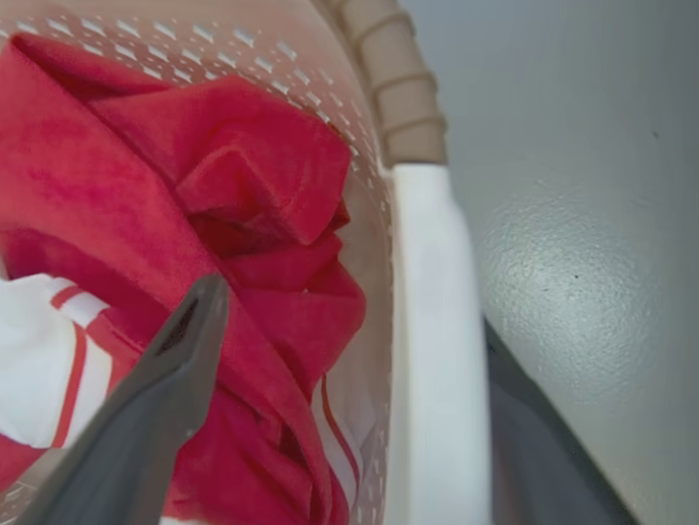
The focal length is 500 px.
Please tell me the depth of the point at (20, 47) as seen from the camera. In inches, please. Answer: Approximately 6.1 inches
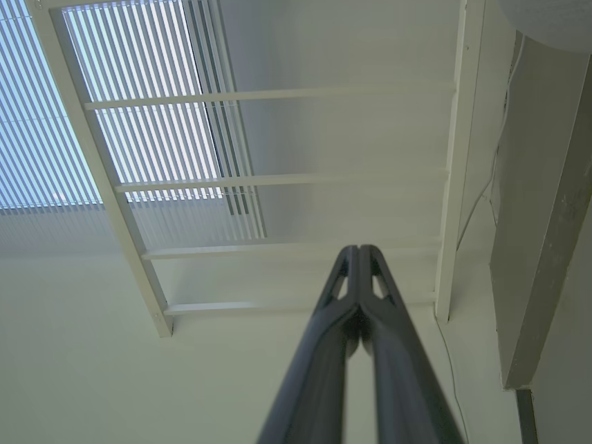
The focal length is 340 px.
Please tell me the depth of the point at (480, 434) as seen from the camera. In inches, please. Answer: Approximately 33.5 inches
